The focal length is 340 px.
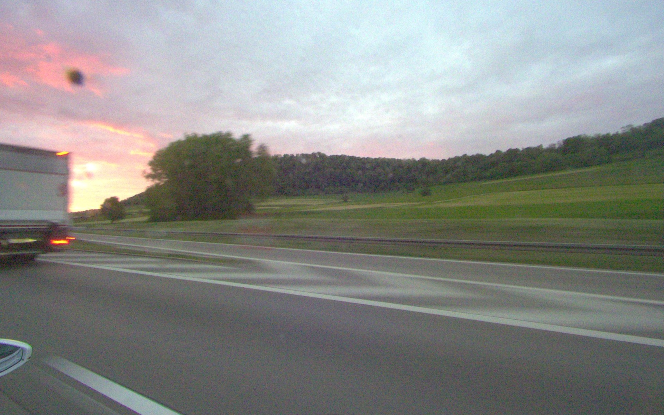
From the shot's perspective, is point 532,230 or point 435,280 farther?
point 532,230

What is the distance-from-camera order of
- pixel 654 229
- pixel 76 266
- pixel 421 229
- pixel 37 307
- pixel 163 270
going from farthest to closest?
1. pixel 421 229
2. pixel 654 229
3. pixel 76 266
4. pixel 163 270
5. pixel 37 307

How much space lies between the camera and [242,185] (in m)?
76.7

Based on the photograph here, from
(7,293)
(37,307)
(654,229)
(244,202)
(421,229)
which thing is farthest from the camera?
(244,202)

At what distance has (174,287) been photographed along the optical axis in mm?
7611

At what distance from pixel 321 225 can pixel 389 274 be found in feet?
59.6

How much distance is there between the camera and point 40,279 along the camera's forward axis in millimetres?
8762

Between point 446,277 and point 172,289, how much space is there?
22.0 feet

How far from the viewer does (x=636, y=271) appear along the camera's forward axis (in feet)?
33.9

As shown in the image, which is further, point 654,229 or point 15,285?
point 654,229

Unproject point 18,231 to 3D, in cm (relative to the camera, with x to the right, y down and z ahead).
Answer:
(-927, 50, 1001)

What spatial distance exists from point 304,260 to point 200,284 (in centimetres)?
561

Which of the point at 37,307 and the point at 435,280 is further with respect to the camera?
the point at 435,280

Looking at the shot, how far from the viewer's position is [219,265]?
11.6 m

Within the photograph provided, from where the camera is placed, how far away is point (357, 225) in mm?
24776

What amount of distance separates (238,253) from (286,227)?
42.1 feet

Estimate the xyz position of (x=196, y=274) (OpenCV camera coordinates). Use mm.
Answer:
(-3896, 1661, 9762)

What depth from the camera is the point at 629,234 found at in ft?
47.2

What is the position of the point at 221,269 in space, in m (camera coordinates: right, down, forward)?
(-3.45, 1.67, 10.53)

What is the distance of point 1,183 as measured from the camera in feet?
31.8

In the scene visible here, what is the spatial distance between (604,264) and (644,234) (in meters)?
2.80

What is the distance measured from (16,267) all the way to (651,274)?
19899 millimetres

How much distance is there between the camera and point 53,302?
20.6 feet
